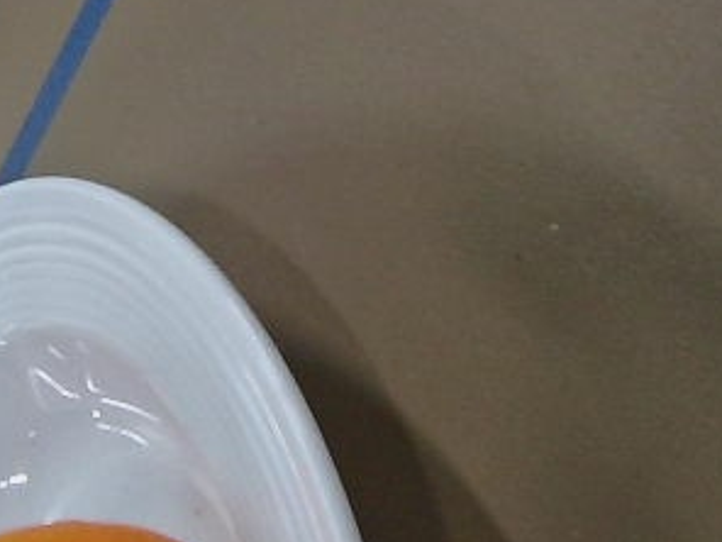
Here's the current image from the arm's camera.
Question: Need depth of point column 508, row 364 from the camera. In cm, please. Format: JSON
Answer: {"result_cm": 19.0}

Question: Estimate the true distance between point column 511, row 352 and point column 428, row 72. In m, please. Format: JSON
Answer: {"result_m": 0.052}

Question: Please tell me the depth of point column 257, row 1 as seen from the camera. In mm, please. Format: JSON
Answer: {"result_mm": 232}

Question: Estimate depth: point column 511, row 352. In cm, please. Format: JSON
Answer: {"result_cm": 19.0}

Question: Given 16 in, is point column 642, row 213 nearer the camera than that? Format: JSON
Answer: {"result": true}

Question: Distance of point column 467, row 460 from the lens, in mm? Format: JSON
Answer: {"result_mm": 196}

